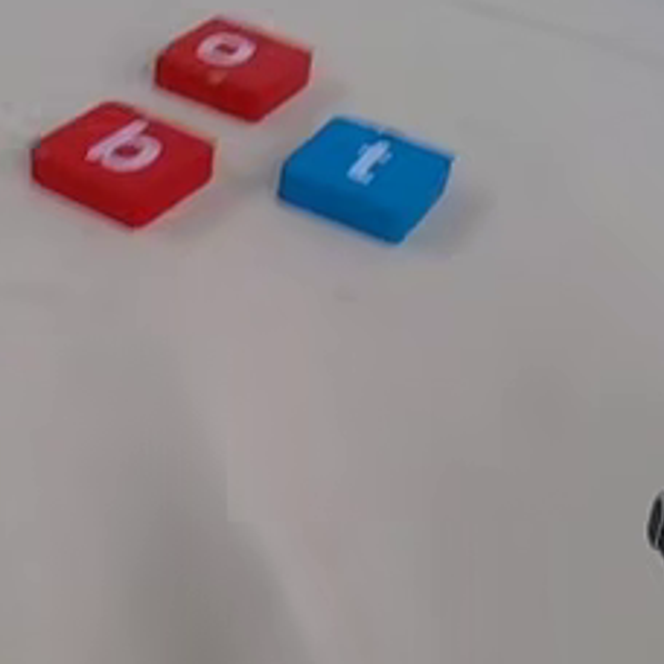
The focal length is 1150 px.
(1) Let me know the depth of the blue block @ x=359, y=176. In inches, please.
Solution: 10.6 inches
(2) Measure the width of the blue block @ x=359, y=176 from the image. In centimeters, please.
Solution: 3.4 centimeters
